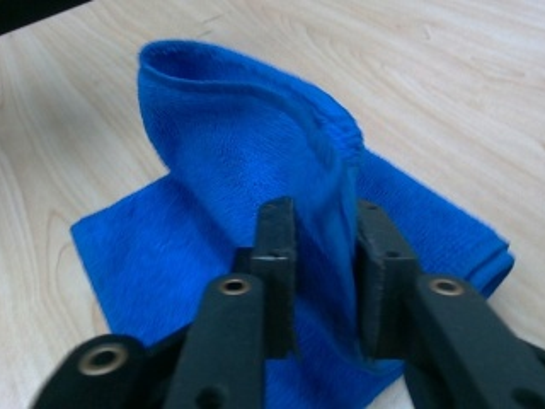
**depth of the spot at pixel (51, 212)
A rough figure will do.**
22 cm

**Depth of the spot at pixel (395, 312) from the viewer? A rough figure will do.**
7 cm

**the spot at pixel (384, 328) vs the spot at pixel (465, 208), which is further away**
the spot at pixel (465, 208)

**Which of these two is further from the camera: the spot at pixel (0, 229), the spot at pixel (324, 278)?**
the spot at pixel (0, 229)

**If I'm looking through this camera, how far away is the spot at pixel (79, 200)? A rough figure will do.**
22 cm

**What is the Euclidean distance between the spot at pixel (324, 278) and the spot at pixel (395, 312)? A rough figure will do.**
2 cm

